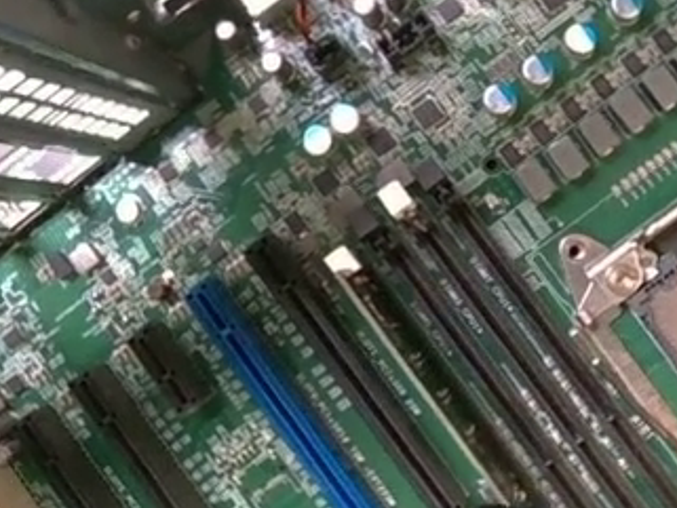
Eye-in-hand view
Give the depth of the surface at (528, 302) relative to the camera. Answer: 0.217 meters
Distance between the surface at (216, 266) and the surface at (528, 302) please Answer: 0.087 meters
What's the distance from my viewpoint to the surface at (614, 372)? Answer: 0.217 meters
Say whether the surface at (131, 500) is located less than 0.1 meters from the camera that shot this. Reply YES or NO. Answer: NO
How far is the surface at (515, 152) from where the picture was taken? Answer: 0.220 meters
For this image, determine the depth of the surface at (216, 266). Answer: 0.239 meters
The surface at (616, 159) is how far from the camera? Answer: 0.215 meters
